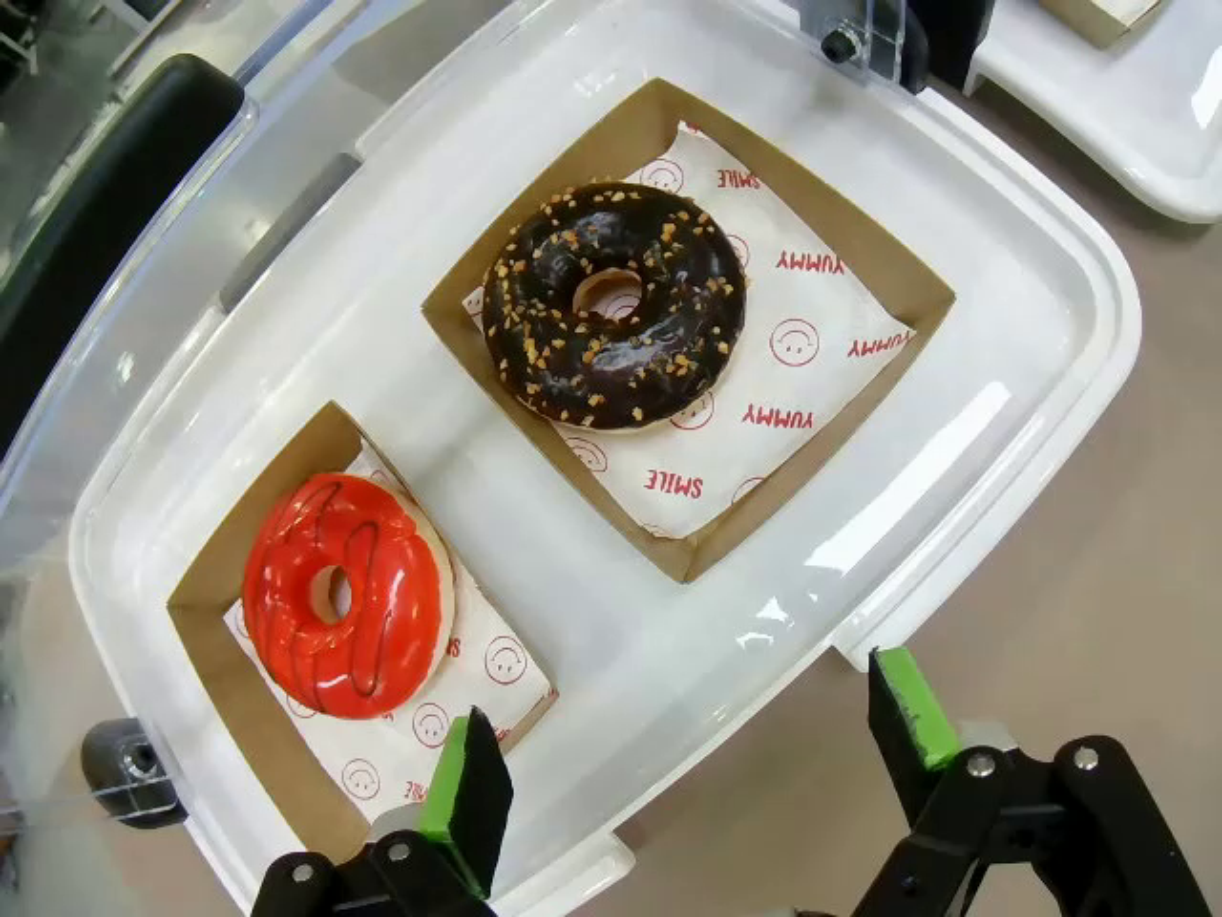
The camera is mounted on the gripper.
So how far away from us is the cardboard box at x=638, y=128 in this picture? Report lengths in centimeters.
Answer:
about 24.0 cm
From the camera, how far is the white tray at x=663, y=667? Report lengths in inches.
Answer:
about 9.3 in
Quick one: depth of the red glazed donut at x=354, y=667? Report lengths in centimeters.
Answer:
about 22.8 cm
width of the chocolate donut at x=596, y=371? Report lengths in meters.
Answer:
about 0.088 m
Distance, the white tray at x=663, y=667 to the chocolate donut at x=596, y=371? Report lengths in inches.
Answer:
about 4.1 in
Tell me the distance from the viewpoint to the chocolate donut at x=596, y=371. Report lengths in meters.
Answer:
about 0.217 m
